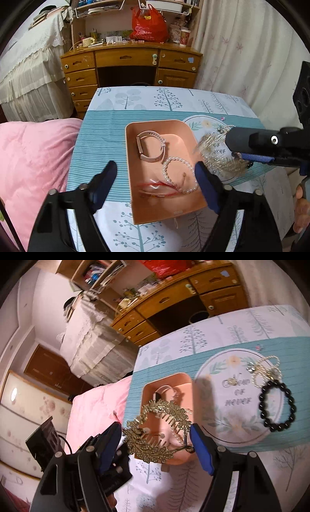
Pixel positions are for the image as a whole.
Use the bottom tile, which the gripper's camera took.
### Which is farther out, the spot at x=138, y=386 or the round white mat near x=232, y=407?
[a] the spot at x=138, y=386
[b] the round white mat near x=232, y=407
a

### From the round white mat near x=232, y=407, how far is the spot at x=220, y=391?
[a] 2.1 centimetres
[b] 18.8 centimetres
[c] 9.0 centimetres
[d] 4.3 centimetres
d

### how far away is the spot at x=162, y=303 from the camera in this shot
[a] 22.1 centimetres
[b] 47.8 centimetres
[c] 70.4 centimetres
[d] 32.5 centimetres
c

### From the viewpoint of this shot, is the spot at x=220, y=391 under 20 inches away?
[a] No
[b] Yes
b

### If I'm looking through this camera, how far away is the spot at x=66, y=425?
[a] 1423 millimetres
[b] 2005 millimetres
b

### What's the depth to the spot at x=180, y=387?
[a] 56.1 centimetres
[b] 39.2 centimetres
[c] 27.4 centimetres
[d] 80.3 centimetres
c

